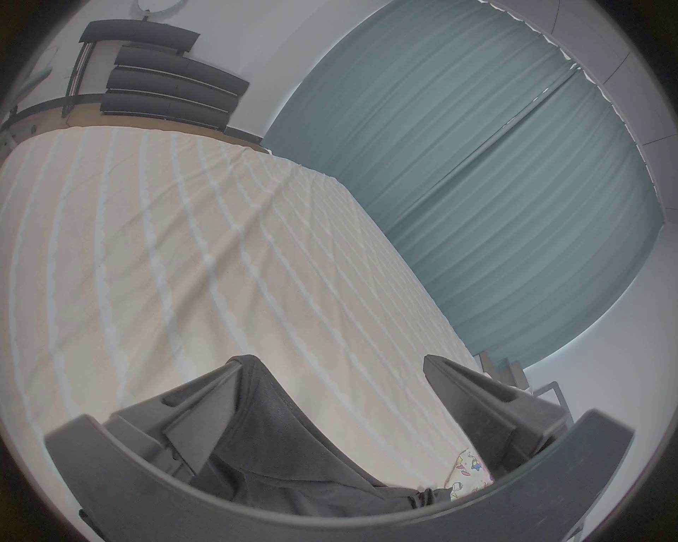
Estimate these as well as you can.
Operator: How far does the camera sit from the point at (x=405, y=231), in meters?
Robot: 1.283 m.
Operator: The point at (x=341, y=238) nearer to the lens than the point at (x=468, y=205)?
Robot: Yes.
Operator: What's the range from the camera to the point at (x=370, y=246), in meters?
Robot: 0.758 m.
